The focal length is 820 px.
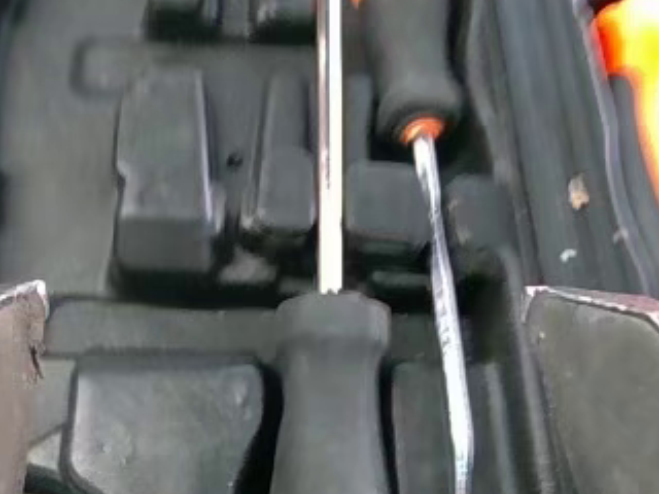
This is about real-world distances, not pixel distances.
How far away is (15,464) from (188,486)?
68 mm

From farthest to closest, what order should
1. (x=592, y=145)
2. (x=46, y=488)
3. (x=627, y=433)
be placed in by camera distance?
(x=592, y=145), (x=46, y=488), (x=627, y=433)

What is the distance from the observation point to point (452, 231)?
180 millimetres

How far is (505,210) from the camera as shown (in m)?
0.178

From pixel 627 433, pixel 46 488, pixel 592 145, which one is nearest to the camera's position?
pixel 627 433

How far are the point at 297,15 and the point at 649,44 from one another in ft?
0.280

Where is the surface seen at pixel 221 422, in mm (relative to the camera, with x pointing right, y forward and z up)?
(-20, 150, -33)

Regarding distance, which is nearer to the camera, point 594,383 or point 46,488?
point 594,383

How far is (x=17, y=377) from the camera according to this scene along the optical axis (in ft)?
0.273

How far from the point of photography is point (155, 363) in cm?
15.7

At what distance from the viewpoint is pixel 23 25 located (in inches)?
8.43

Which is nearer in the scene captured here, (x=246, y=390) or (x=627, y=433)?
(x=627, y=433)

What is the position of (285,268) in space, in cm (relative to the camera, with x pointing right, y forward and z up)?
(-1.0, 17.9, -0.5)

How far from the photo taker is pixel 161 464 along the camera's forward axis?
0.145m

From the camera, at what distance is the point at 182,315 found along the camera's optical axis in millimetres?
177

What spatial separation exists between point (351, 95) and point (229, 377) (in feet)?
0.256

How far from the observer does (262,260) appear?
0.178m

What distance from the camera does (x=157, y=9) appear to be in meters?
0.205

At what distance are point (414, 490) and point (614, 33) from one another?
0.124 meters

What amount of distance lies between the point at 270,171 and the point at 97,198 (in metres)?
0.043

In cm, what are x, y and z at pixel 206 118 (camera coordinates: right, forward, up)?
(-2.9, 18.8, 3.0)

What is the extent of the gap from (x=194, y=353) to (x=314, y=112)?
0.070 metres
